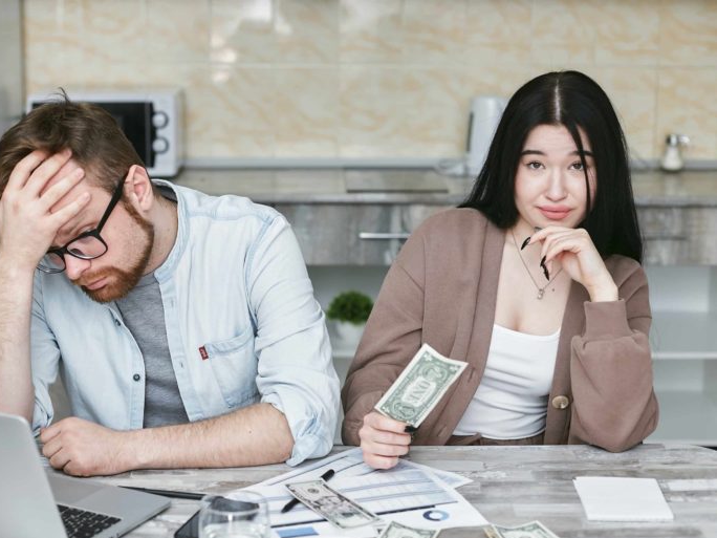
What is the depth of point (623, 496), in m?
1.598
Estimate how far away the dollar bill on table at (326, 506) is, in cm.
156.2
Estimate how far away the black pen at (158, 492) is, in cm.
160.4
